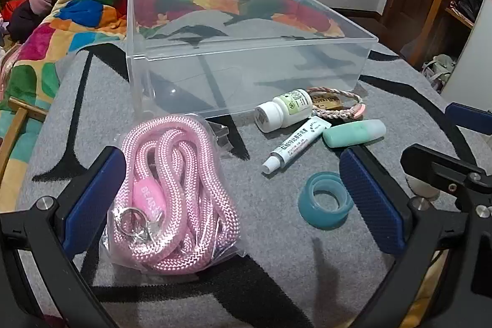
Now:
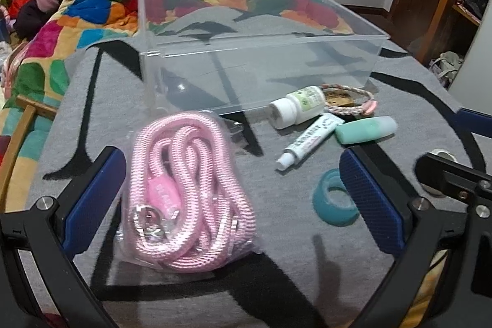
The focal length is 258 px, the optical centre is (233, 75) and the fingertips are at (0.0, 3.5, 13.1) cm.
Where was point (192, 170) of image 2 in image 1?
[177, 173]
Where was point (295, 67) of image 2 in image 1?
[284, 70]
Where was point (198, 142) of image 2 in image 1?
[184, 145]
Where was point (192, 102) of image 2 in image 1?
[180, 105]
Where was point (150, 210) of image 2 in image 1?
[135, 212]
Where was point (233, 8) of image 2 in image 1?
[224, 12]
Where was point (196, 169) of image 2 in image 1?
[181, 172]
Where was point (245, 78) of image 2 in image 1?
[232, 82]
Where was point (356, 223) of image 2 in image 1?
[343, 227]
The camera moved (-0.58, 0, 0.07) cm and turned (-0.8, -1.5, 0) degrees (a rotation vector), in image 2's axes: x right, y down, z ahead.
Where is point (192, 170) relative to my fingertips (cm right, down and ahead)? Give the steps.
In image 1: (177, 173)
Lens distortion: small
Corrected for the turn = (177, 173) rotated by (0.8, 1.5, 0) degrees = (184, 168)
Shift in x = 184 - 192 = -8 px, too small to triangulate
Estimated depth ~ 16.0 cm
Right of the camera ~ -2.7 cm
Down from the camera ~ 6.3 cm
From the fingertips = (right, down, depth) - fingertips = (-2.7, 6.3, 16.0) - (0.0, 3.5, 13.1) = (-2.7, 2.8, 2.9) cm
Between the fingers? no
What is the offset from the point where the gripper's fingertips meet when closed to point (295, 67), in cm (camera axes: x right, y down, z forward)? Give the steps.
In image 1: (284, 70)
Lens distortion: small
Corrected for the turn = (284, 70) rotated by (0.8, 1.5, 0) degrees = (291, 66)
Shift in x = 291 - 295 = -4 px, too small to triangulate
Estimated depth ~ 22.8 cm
Right of the camera = (x - centre x) * depth / focal length = (295 - 233) * 22.8 / 258 = 5.5 cm
Down from the camera = (y - centre y) * depth / focal length = (67 - 75) * 22.8 / 258 = -0.7 cm
From the fingertips = (right, down, depth) - fingertips = (5.5, -0.7, 22.8) - (0.0, 3.5, 13.1) = (5.5, -4.2, 9.7) cm
Between the fingers? no
